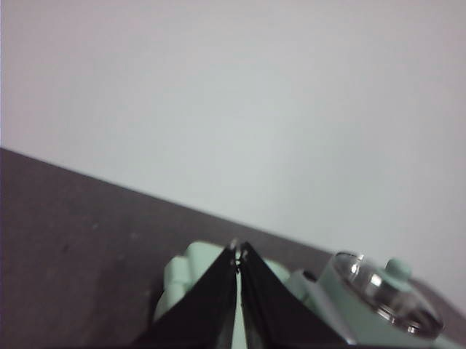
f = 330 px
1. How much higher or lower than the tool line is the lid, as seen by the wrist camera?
Estimate: 23.2 centimetres down.
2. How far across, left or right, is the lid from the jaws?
19.6 centimetres to the right to line up with the lid.
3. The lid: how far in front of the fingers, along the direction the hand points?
Looks like 26.3 centimetres.
